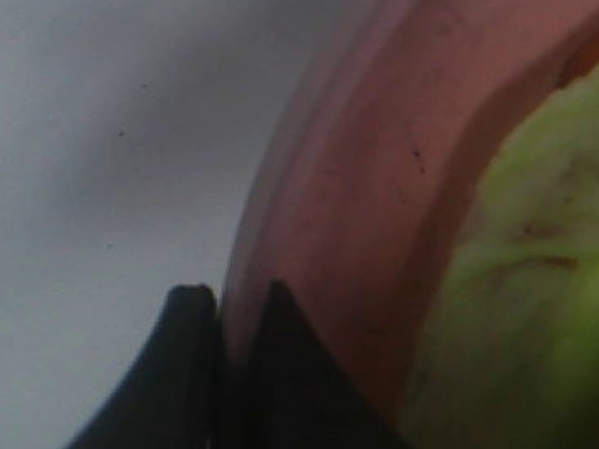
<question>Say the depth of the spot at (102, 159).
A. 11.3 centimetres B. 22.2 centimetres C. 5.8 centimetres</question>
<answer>B. 22.2 centimetres</answer>
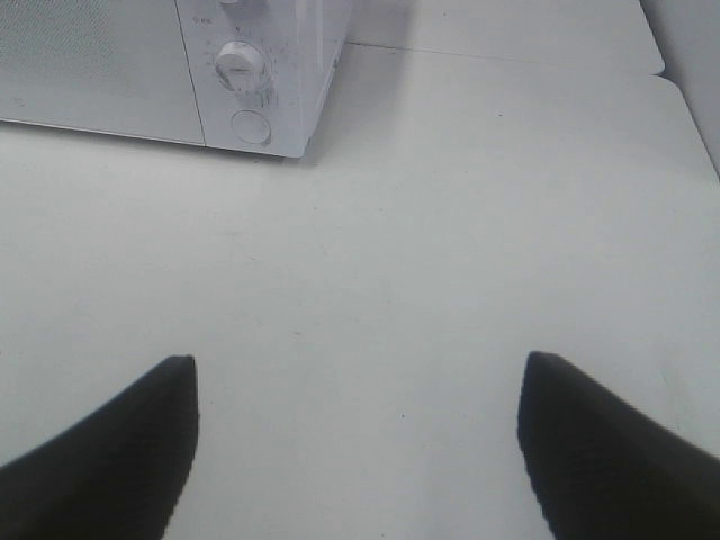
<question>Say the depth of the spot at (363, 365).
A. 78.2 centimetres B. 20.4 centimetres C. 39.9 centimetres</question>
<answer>C. 39.9 centimetres</answer>
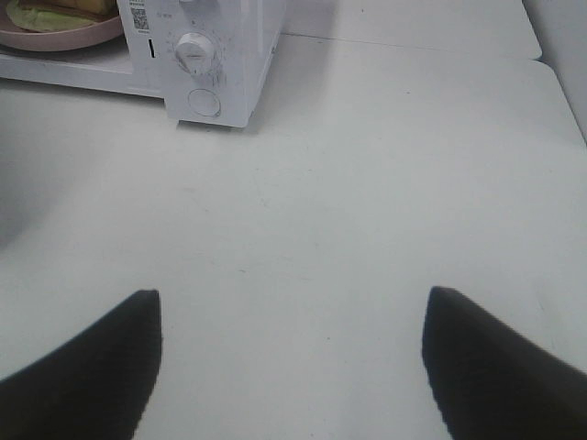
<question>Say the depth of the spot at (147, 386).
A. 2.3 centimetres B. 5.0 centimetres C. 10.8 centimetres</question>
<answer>C. 10.8 centimetres</answer>
